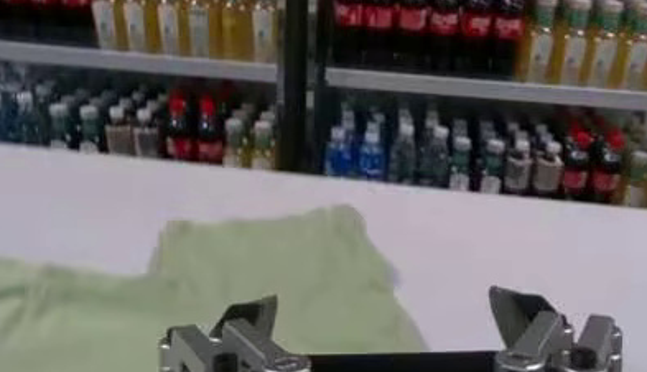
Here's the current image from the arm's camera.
Operator: Tell me which of pixel 414,116 and the shirt at 38,354 is more distant from the lens.
Robot: Pixel 414,116
Operator: Does pixel 606,38 appear deeper in the image than pixel 86,264?
Robot: Yep
Operator: What's the camera depth reading for pixel 367,50? Measure in inches. Roughly is fine.
Robot: 49 in
Operator: From pixel 86,264, how far is the shirt at 38,354? Measure in inches. Roughly is fine.
Robot: 4 in
Operator: Please tell me the depth of pixel 437,198 as seen from the camera. Measure in inches. Roughly is fine.
Robot: 21 in
Operator: Looking at this photo, what's the depth of pixel 12,119? Measure in inches. Roughly is fine.
Robot: 55 in
Operator: What is the depth value of pixel 275,148? Measure in inches. Roughly is fine.
Robot: 53 in
Operator: In the actual world, pixel 12,119 is how far from pixel 606,38? Measure in inches. Roughly is fine.
Robot: 55 in
